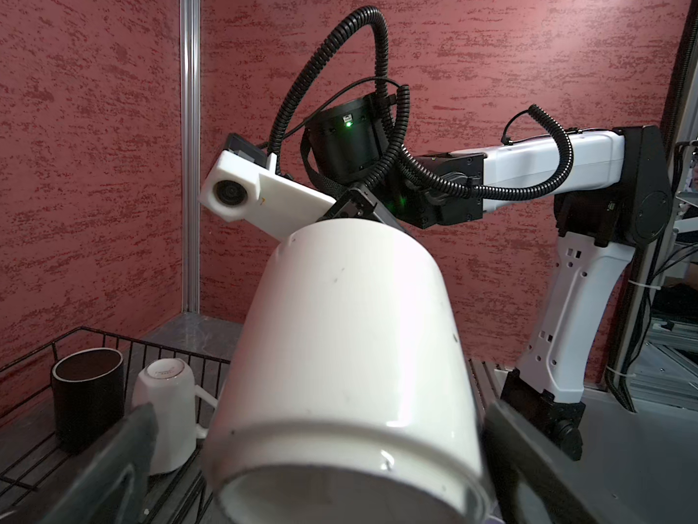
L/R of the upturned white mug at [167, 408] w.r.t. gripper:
left
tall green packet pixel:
not visible
